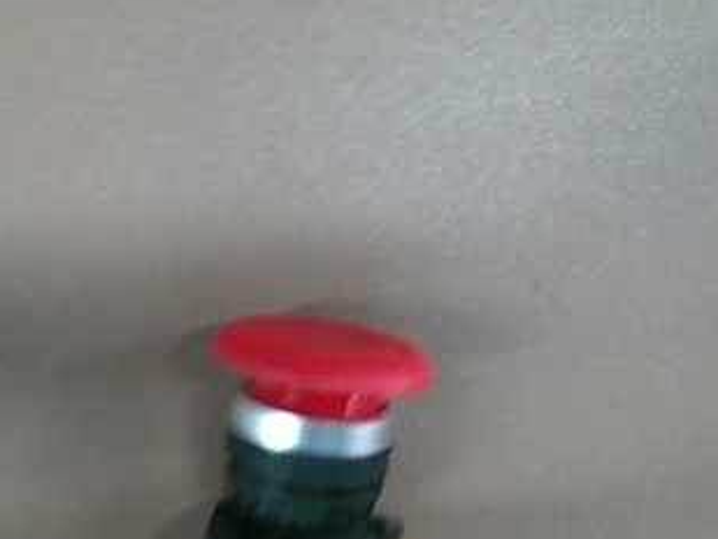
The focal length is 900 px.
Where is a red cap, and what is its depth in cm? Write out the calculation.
Position in the image: (312, 365)
Endpoints: (213, 353), (431, 384)
Size in pixels = √((431 − 213)² + (384 − 353)²) = 220 px
Real size ≈ 3.8 cm
Distance = focal length × real size / size in pixels = 900 × 3.8 / 220 = 15.5 cm
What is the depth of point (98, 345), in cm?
17.2
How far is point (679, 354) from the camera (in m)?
0.177
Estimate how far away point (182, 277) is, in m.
0.171
